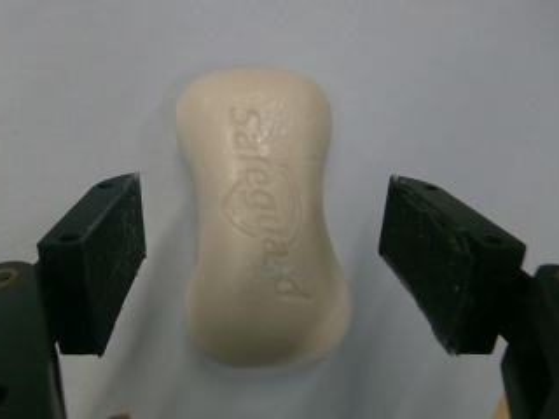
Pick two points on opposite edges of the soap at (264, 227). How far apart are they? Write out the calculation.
Real size: about 9.0 cm
Opposite edges: (255, 69), (272, 365)
Apparent size = sqrt((272 - 255)^2 + (365 - 69)^2) = 296 px
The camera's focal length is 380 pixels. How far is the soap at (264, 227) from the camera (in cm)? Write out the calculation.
Depth = focal length * real size / apparent size = 380 * 9.0 / 296 = 11.6 cm
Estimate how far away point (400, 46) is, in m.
0.150
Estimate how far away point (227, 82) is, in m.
0.115
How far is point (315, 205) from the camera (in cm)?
11.2
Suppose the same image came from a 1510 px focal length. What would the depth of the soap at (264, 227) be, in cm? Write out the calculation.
Depth = focal length * real size / apparent size = 1510 * 9.0 / 296 = 45.9 cm
